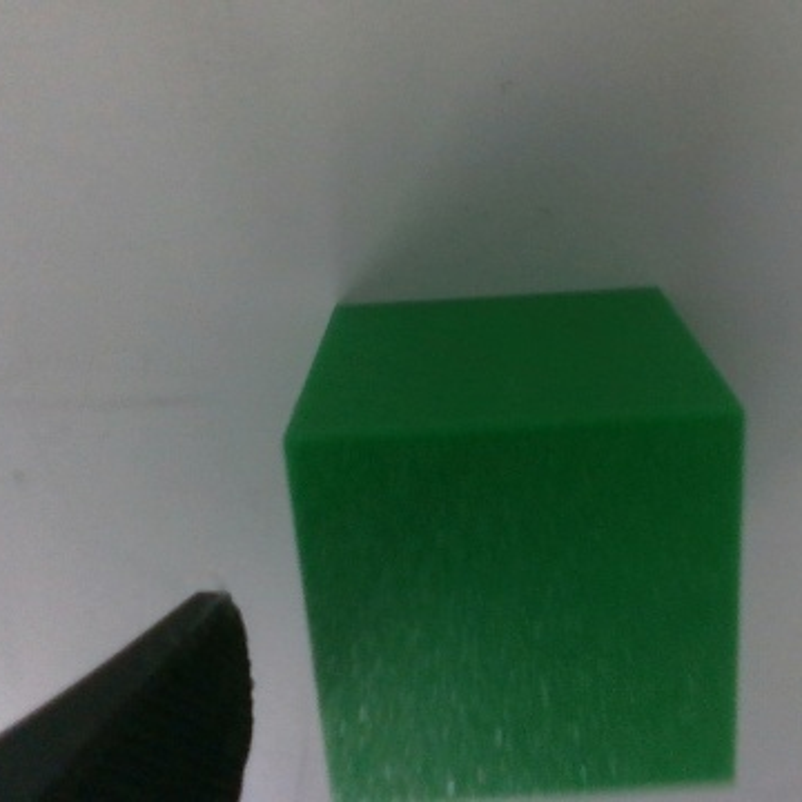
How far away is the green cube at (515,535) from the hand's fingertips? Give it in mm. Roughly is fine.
24
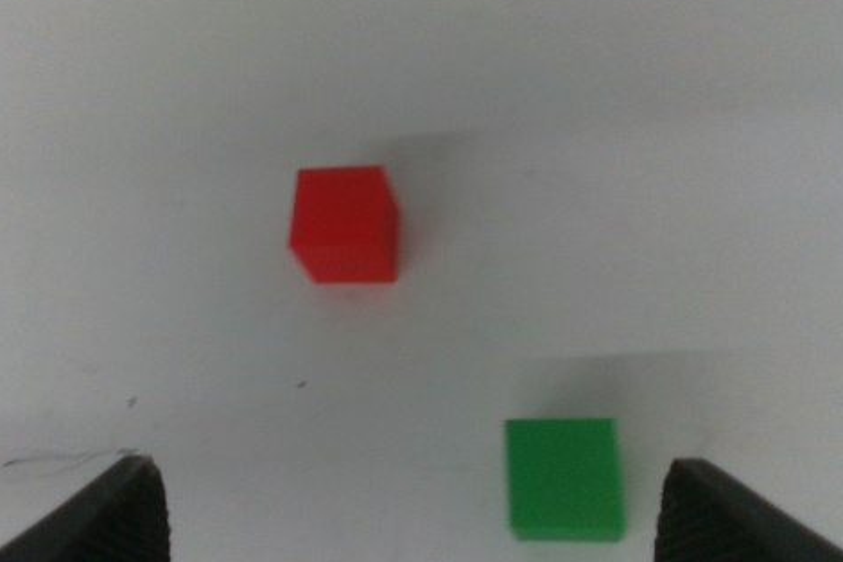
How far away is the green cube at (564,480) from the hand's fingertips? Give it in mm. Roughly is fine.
251
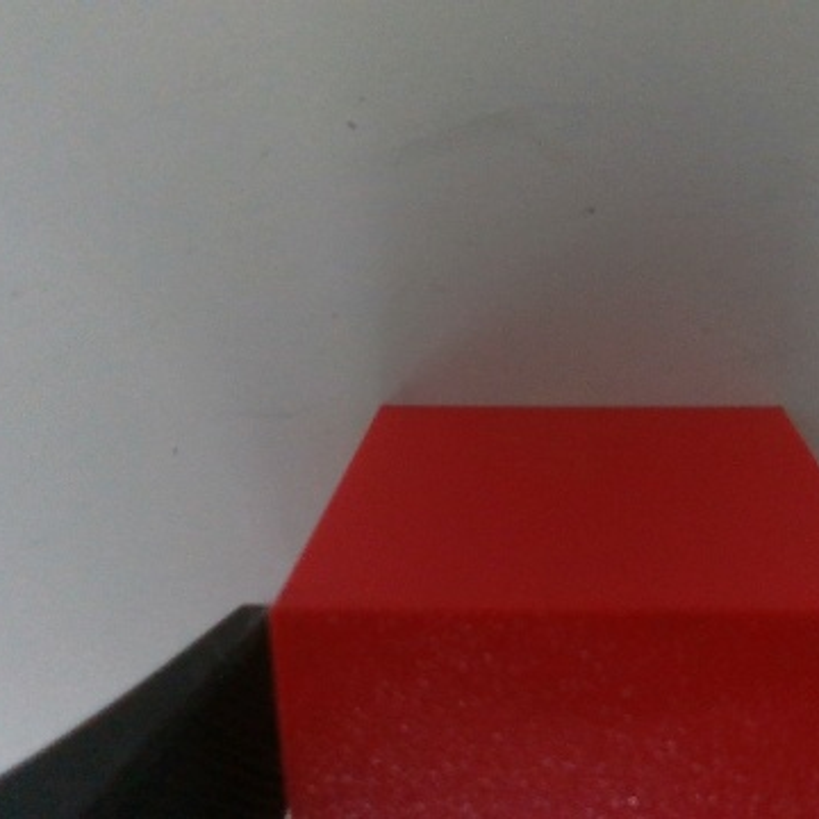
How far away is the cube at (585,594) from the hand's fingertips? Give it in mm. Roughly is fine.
41
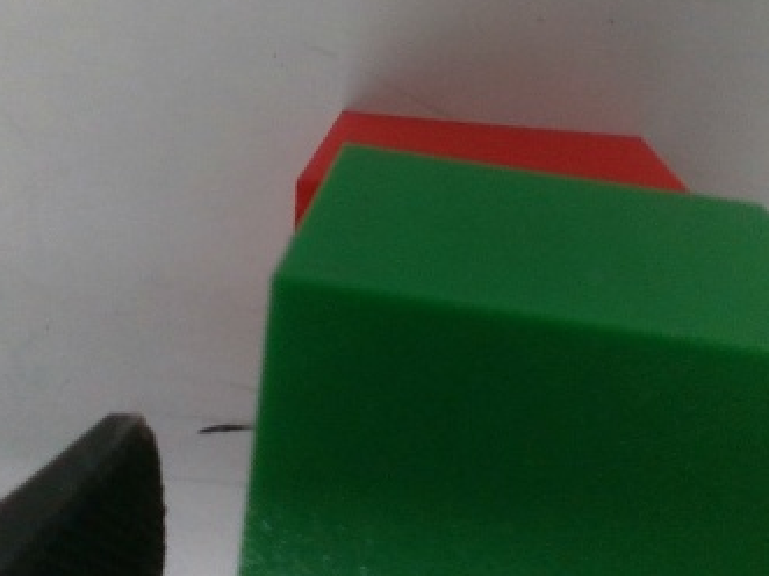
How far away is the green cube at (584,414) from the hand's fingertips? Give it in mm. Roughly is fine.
51
